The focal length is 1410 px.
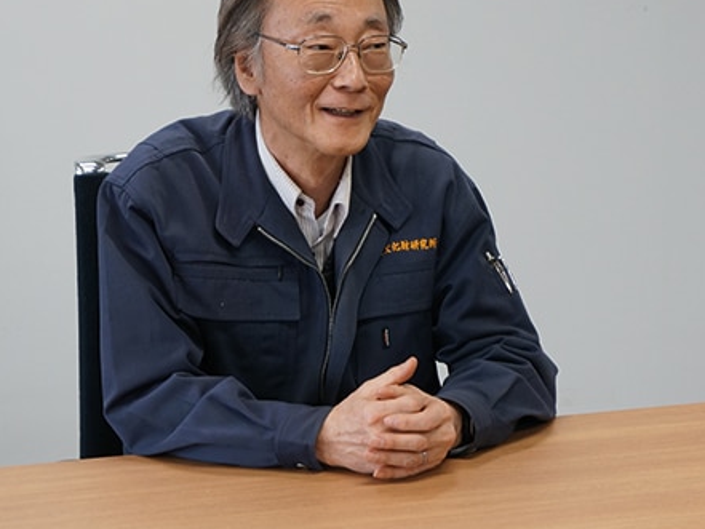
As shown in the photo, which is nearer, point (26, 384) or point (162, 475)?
point (162, 475)

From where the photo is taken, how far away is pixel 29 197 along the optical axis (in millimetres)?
3652

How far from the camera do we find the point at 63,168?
3.65 meters

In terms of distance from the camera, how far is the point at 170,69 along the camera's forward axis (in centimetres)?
366

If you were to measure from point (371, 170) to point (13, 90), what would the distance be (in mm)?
1638

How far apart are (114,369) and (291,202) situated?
372 millimetres

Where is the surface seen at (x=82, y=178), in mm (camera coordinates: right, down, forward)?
(-410, -131, 2160)

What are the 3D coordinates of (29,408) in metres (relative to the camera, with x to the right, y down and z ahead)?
(-0.85, 0.38, 3.74)

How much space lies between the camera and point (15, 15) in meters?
3.56

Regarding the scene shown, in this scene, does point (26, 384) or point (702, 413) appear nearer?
point (702, 413)

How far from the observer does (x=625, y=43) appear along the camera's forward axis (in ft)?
12.6

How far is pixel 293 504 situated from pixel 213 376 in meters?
0.38

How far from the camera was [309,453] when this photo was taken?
188 cm

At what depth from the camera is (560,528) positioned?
1652 mm

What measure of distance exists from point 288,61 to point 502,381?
1.90 ft

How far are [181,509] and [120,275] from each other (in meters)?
0.42

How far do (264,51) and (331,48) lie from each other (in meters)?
0.11

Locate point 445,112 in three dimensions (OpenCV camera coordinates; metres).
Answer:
(0.25, -0.41, 3.78)

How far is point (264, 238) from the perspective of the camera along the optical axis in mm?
2136

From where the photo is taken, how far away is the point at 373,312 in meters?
2.18

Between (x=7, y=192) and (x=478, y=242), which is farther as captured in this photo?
(x=7, y=192)
